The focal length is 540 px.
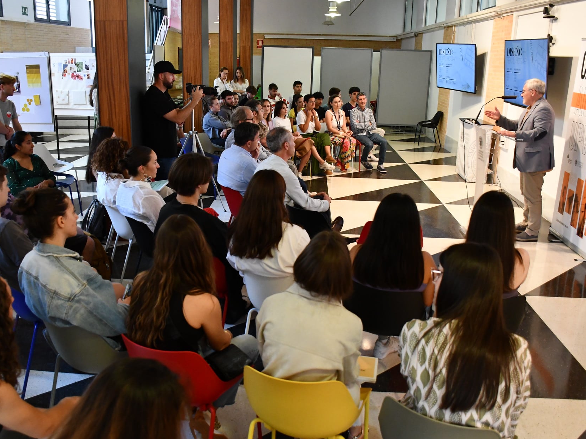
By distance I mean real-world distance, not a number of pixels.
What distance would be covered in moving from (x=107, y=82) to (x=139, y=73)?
32 centimetres

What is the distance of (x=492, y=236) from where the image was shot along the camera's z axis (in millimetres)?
2641

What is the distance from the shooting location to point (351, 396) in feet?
5.59

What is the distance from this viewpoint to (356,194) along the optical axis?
6.89m

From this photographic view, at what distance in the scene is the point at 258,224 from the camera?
8.71 feet

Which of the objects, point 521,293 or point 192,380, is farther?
point 521,293

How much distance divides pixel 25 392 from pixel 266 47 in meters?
11.4

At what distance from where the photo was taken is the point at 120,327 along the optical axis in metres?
2.24

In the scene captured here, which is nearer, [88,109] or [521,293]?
[521,293]

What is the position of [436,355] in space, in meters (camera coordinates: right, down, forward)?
(0.44, 0.42, 1.67)

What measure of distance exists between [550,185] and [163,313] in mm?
5588

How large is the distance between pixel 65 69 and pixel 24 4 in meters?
4.12

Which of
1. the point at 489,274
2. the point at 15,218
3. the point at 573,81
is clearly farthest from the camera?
the point at 573,81

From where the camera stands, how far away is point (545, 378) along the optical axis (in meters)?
3.00

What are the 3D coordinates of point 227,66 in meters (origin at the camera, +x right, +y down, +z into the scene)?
(-1.46, -3.42, 12.04)

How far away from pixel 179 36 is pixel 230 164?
15.7 metres

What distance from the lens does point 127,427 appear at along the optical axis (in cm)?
102

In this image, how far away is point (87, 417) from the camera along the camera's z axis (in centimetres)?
103

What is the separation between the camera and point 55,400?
261cm

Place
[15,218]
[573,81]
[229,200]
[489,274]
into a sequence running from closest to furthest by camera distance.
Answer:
[489,274]
[15,218]
[229,200]
[573,81]

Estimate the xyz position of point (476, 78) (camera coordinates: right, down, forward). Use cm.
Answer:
(303, -233, 912)

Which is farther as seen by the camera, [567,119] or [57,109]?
[57,109]

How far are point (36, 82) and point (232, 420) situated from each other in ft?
20.4
